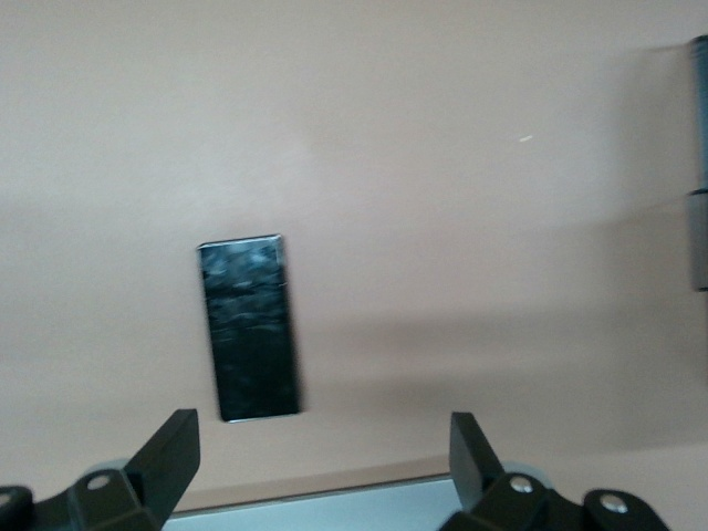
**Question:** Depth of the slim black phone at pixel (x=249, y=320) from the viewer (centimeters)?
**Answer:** The slim black phone at pixel (x=249, y=320) sits about 37.8 cm away.

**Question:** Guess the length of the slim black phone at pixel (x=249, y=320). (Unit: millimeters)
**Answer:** 161 mm.

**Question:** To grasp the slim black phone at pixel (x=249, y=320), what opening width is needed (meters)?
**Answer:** 0.072 m wide.

